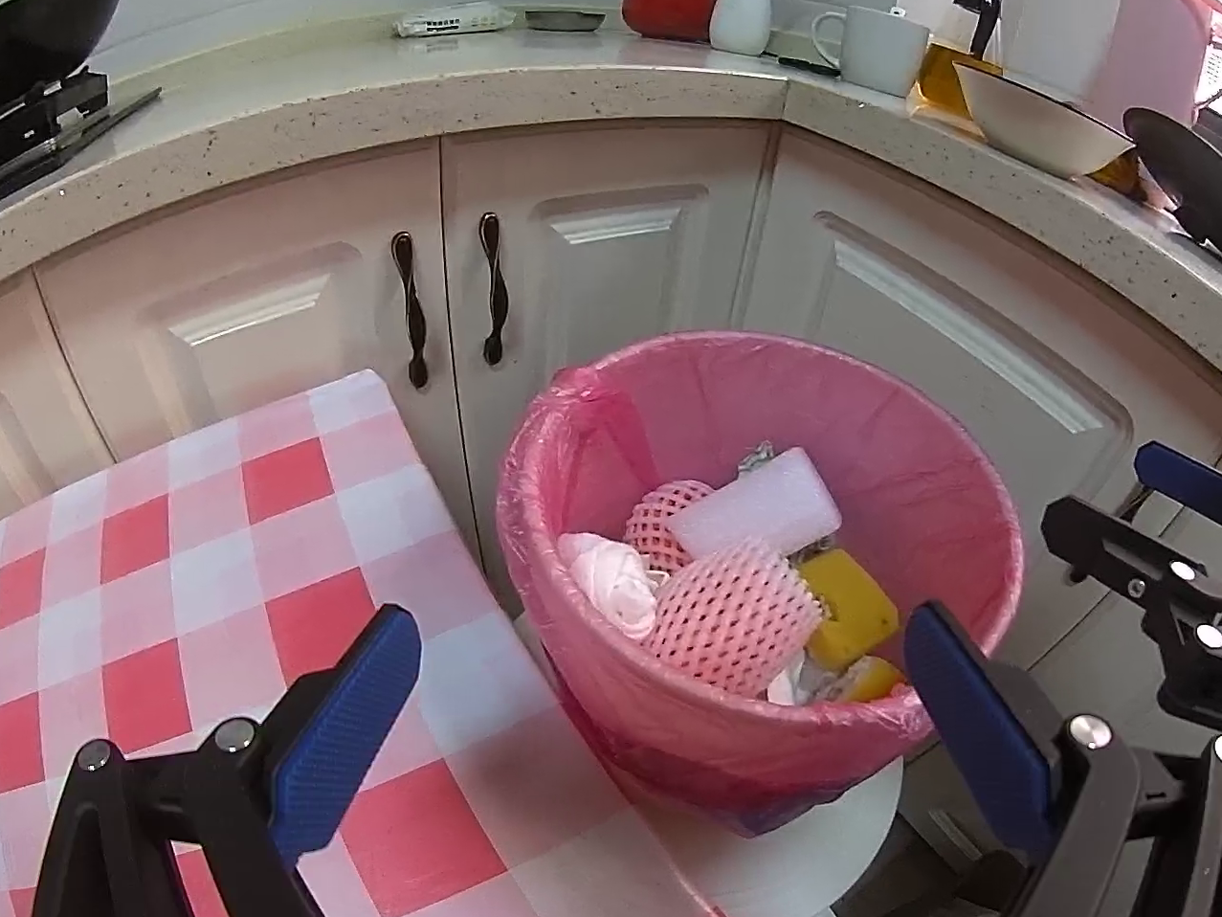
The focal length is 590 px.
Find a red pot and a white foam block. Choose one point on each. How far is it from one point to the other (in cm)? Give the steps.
Red pot: pixel (675, 2), depth ~ 60.7 cm
White foam block: pixel (757, 499), depth ~ 31.6 cm
Gap in the image plane ~ 60.2 cm
Depth gap = 60.7 - 31.6 = 29.1 cm
Distance = sqrt(gap in the image plane**2 + depth gap**2) = sqrt(60.2**2 + 29.1**2) = 66.9 cm
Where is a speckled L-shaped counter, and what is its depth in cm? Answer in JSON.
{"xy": [492, 94], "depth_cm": 29.7}
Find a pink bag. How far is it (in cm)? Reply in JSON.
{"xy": [932, 486], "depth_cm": 30.9}
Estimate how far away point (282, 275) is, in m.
0.316
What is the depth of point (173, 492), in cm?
27.4
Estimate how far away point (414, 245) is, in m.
0.363
